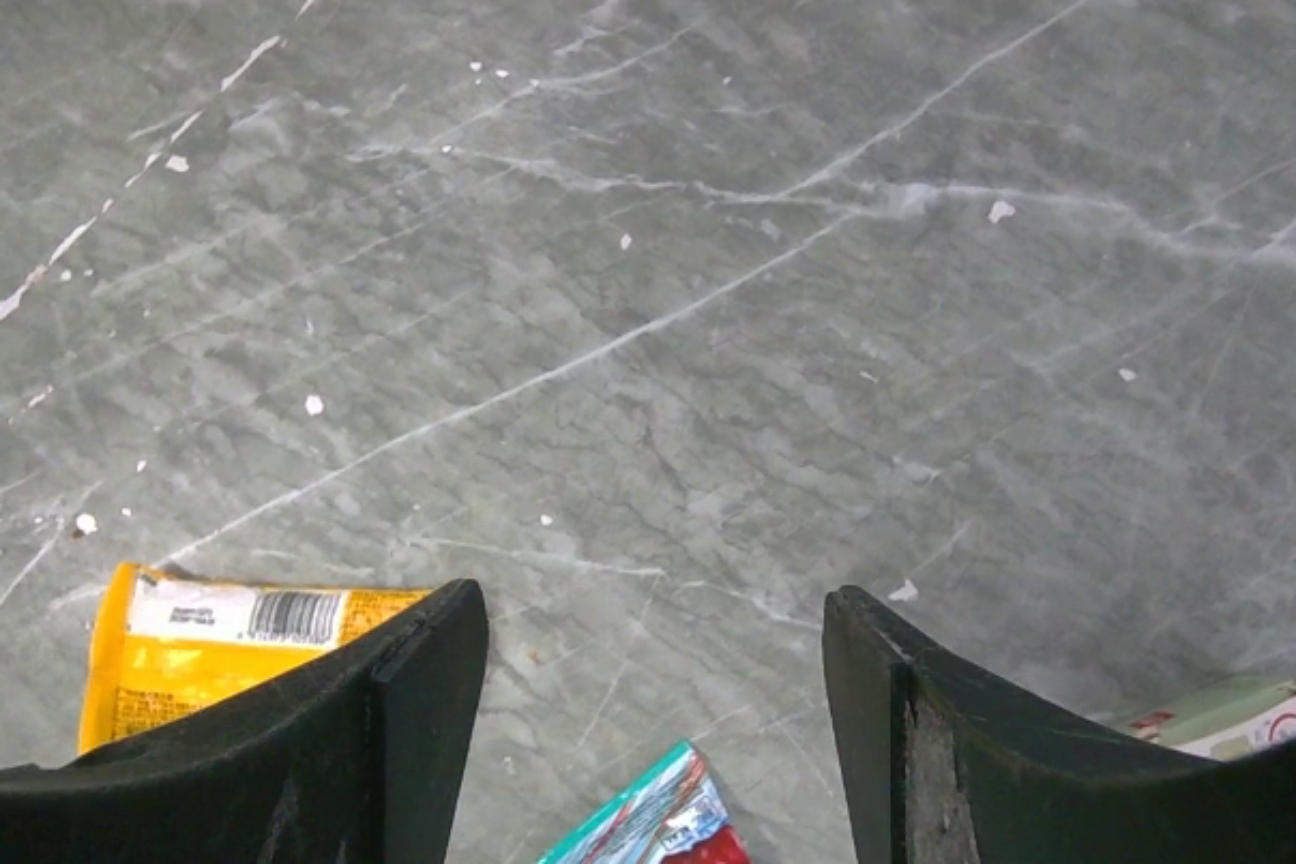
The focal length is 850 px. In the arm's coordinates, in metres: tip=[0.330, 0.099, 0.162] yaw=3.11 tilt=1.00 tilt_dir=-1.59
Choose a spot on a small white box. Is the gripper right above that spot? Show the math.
Small white box: pixel (1234, 714)
Spot straight below the gripper: (689, 595)
Offset right in the picture ≈ 0.171 m
Offset up in the picture ≈ -0.037 m
Picture right, in the arm's axes = (cos(yaw), sin(yaw)) = (cos(3.11), sin(3.11)) = (-1.000, 0.032)
Picture up, in the arm's axes = (-sin(yaw), cos(yaw)) = (-0.032, -1.000)
Move = offset right × picture right + offset up × picture up = 0.171 × (-1.000, 0.032) + (-0.037) × (-0.032, -1.000) = (-0.170, 0.042) m
Goal = tip + move = (0.330, 0.099) + (-0.170, 0.042) = (0.160, 0.141) m
Length of the move = √((-0.170)² + 0.042²) = 0.175 m
Lined up (within 0.02 m)? 0.175 ≥ 0.02, so no
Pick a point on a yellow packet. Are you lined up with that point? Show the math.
Yellow packet: pixel (209, 633)
Spot straight below the gripper: (689, 595)
Offset right in the picture ≈ -0.163 m
Offset up in the picture ≈ -0.013 m
Picture right, in the arm's axes = (cos(yaw), sin(yaw)) = (cos(3.11), sin(3.11)) = (-1.000, 0.032)
Picture up, in the arm's axes = (-sin(yaw), cos(yaw)) = (-0.032, -1.000)
Move = offset right × picture right + offset up × picture up = -0.163 × (-1.000, 0.032) + (-0.013) × (-0.032, -1.000) = (0.163, 0.008) m
Goal = tip + move = (0.330, 0.099) + (0.163, 0.008) = (0.493, 0.107) m
Length of the move = √(0.163² + 0.008²) = 0.163 m
Lined up (within 0.02 m)? 0.163 ≥ 0.02, so no
